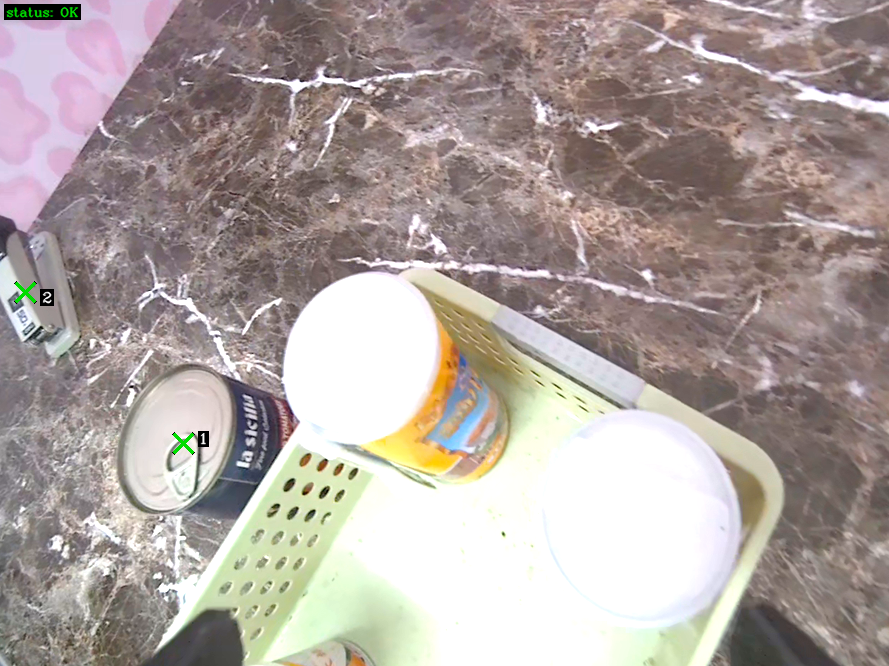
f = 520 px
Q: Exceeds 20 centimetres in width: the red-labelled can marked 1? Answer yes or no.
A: No.
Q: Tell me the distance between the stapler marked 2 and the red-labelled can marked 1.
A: Approximately 33.1 centimetres.
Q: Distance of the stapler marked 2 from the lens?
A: Approximately 46.4 centimetres.
